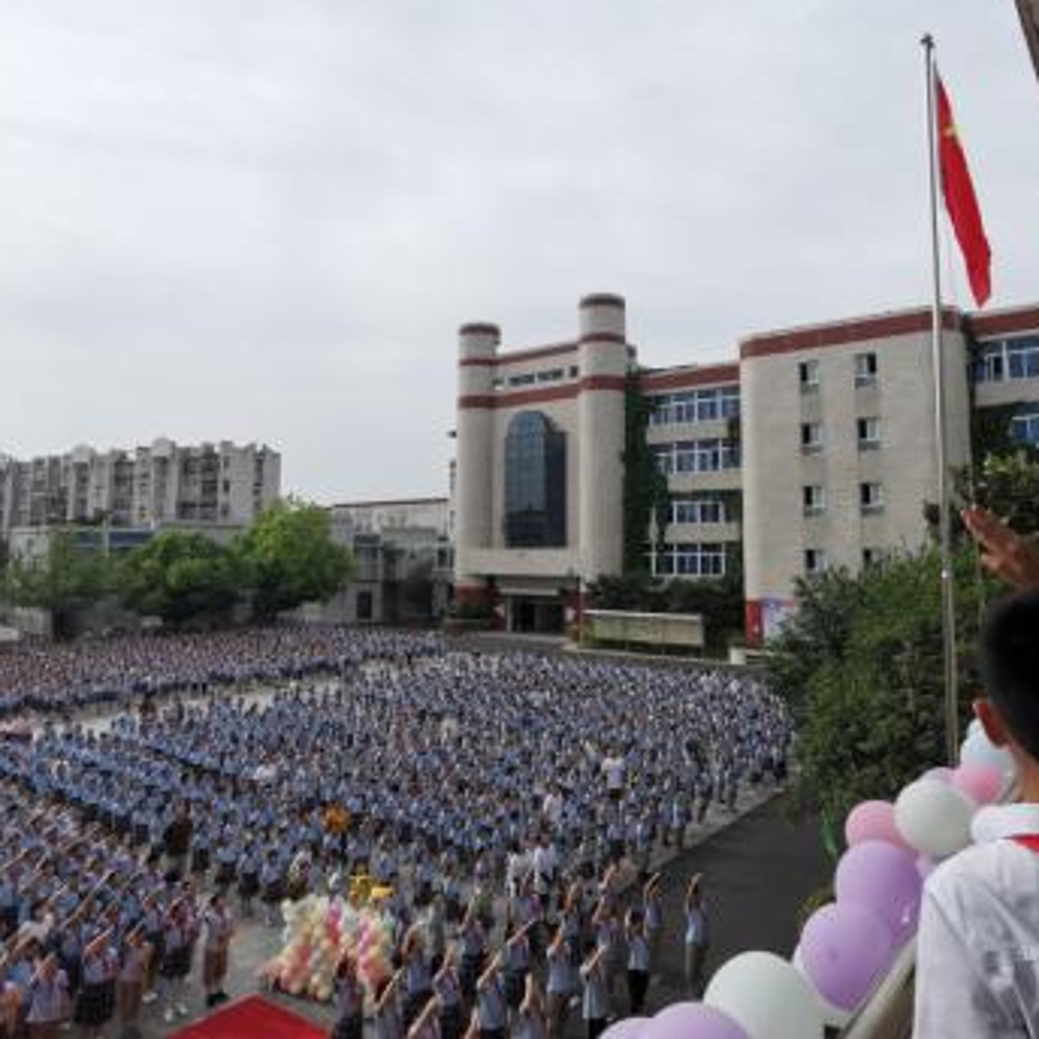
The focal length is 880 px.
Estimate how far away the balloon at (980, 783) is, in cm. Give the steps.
Edges: (954, 781), (1001, 781)
Physical size ≈ 30.1 cm
Size in pixels = 1001 − 954 = 47 px
Depth = focal length × physical size ÷ size in pixels = 880 × 30.1 ÷ 47 = 563.6 cm
